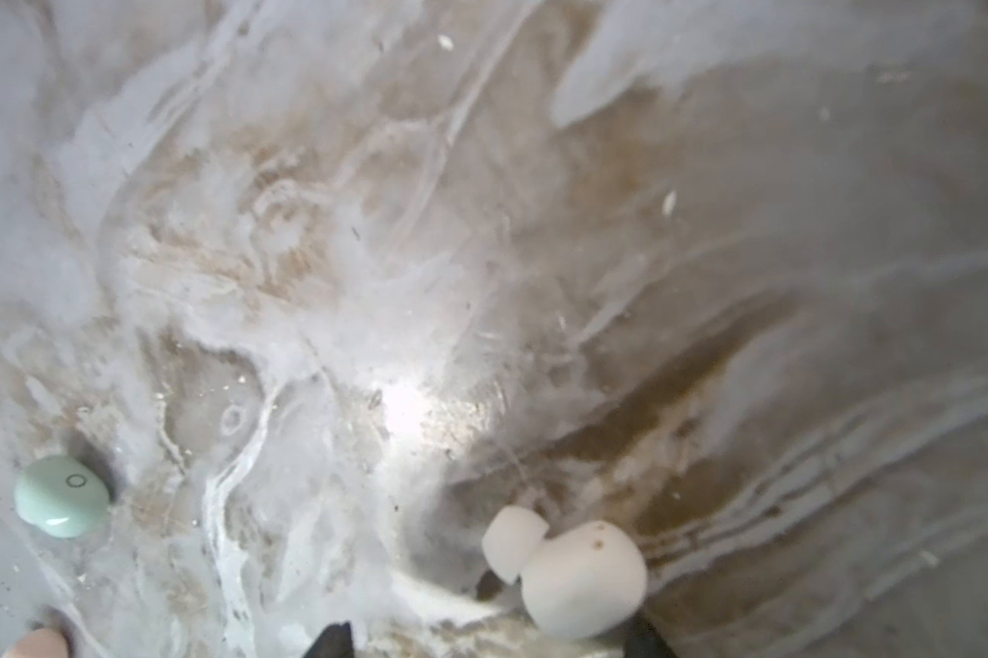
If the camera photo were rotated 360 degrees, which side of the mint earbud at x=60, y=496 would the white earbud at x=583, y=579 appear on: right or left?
Right.

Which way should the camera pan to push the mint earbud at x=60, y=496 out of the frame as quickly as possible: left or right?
Right.

